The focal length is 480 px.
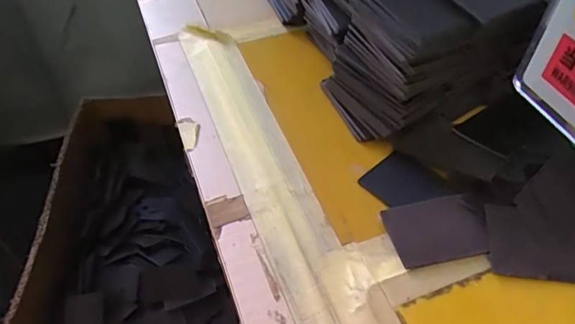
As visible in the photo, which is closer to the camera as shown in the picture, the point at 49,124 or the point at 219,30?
the point at 219,30

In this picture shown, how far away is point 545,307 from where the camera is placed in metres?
0.21

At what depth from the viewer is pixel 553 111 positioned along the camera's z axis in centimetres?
20.9

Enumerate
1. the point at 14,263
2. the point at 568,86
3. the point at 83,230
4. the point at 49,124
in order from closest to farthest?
the point at 568,86 < the point at 14,263 < the point at 83,230 < the point at 49,124

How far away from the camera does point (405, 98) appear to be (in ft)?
0.83

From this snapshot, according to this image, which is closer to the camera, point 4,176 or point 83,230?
point 83,230

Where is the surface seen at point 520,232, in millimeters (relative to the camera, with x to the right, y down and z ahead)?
(111, 34, 232)

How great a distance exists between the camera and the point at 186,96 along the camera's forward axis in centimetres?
32.5

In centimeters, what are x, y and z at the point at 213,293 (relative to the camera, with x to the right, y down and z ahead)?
(-7.9, 13.9, 51.4)

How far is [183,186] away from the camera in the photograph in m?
0.60

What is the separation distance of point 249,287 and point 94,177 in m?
0.38

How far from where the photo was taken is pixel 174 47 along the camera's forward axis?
0.35 metres

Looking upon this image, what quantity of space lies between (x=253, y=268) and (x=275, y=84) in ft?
0.62

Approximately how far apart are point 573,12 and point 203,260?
427 mm

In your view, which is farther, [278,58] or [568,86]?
[278,58]

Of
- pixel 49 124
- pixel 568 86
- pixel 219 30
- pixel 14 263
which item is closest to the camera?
pixel 568 86

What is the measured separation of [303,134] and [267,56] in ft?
0.32

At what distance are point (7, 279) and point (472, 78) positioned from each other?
456 millimetres

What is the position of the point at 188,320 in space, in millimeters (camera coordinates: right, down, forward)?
(-102, 163, 500)

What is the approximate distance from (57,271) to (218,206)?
303mm

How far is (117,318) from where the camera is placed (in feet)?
1.59

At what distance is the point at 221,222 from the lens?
0.25m

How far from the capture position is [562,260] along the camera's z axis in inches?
8.85
